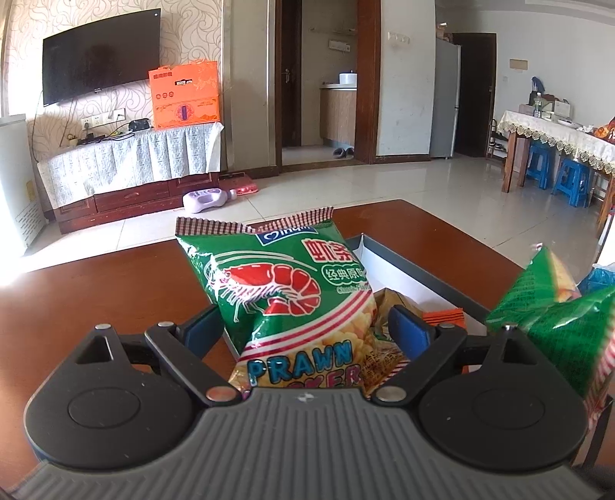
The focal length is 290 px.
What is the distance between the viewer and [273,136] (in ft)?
6.959

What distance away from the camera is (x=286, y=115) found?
3.369 meters

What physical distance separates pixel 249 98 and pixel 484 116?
12.186 ft

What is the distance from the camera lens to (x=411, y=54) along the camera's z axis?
2335mm

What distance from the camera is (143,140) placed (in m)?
1.383

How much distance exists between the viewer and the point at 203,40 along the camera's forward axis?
1.593m

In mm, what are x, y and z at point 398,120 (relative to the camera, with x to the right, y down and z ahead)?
(907, -1187, 2601)

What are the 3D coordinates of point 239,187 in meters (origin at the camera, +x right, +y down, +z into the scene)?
(-0.443, -0.345, 1.840)

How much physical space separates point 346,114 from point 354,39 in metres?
1.358

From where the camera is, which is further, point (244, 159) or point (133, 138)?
point (244, 159)

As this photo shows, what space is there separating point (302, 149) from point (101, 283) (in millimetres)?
3228

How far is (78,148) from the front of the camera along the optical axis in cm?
125.7

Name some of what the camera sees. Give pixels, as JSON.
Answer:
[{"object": "grey-rimmed white box", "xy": [415, 269]}]

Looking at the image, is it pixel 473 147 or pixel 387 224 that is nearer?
pixel 387 224

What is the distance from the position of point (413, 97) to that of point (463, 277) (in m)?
2.888

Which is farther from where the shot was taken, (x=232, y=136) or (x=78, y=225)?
(x=232, y=136)

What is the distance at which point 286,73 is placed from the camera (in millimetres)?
3124

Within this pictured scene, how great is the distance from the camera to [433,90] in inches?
103.92
